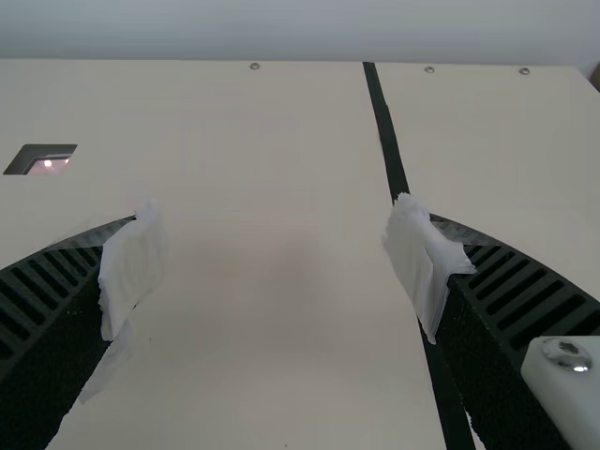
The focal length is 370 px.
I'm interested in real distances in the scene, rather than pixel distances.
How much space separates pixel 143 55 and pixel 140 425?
1.782 feet

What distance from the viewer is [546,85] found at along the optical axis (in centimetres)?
50.2

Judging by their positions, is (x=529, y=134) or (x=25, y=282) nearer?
(x=25, y=282)

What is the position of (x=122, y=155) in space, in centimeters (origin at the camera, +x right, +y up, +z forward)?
(-20.0, 7.7, 40.9)

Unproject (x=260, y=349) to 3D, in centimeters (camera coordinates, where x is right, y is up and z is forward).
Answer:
(-3.1, -9.4, 27.7)

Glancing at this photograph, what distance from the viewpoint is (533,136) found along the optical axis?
432 mm

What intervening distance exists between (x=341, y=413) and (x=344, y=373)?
2.7cm

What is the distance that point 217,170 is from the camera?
395mm

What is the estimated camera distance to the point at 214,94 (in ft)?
1.594

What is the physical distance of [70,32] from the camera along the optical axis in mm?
555

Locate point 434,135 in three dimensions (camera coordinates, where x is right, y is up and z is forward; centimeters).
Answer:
(15.8, 10.5, 43.3)

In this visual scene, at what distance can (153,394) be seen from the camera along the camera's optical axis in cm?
25.6

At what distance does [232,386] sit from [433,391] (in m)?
0.143

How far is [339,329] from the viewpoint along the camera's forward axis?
28.7 centimetres

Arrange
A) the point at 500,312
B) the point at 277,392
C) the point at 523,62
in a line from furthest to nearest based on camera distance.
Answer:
the point at 523,62
the point at 277,392
the point at 500,312

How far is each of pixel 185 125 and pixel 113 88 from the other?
0.138 metres

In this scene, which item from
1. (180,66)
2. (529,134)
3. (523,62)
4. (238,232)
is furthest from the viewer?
(523,62)

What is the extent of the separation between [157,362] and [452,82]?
496 mm

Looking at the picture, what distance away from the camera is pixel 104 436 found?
24.0 cm

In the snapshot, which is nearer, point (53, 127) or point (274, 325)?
point (274, 325)

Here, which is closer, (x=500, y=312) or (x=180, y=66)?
(x=500, y=312)

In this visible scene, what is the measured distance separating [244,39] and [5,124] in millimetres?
341

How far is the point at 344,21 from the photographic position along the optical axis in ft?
1.807
